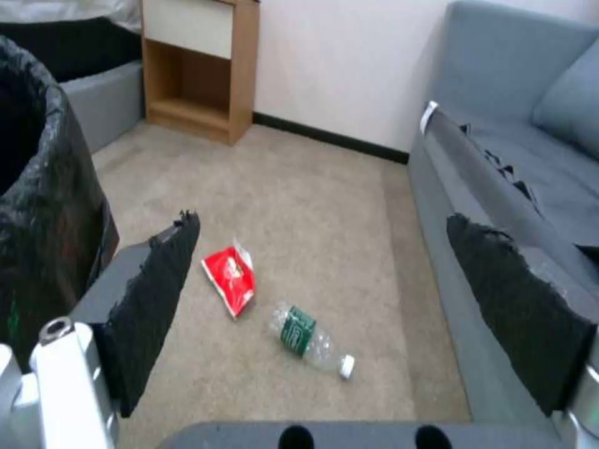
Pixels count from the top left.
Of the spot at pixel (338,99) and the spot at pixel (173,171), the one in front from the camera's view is the spot at pixel (173,171).
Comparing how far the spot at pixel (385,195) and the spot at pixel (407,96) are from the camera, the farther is the spot at pixel (407,96).
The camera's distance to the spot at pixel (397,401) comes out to 0.6 metres.
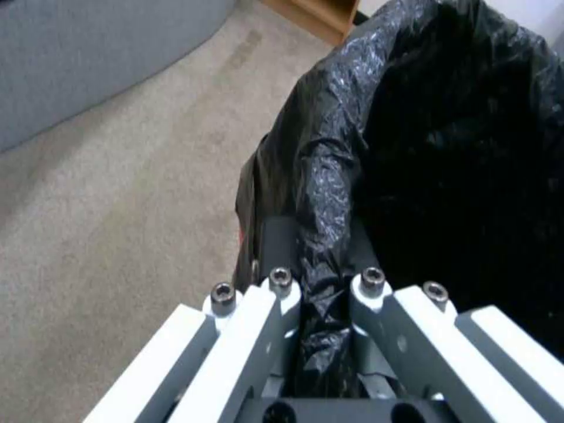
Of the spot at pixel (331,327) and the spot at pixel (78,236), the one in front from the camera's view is the spot at pixel (331,327).
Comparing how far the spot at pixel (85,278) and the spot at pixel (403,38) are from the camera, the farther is the spot at pixel (85,278).
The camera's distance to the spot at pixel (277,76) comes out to 0.9 metres.
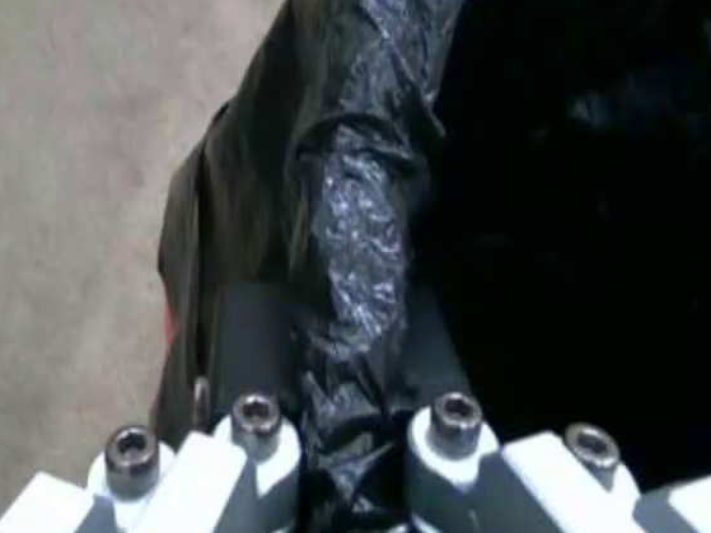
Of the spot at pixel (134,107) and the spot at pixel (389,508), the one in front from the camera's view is the spot at pixel (389,508).
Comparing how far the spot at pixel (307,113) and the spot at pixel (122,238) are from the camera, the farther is the spot at pixel (122,238).
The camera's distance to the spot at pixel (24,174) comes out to 0.5 metres.
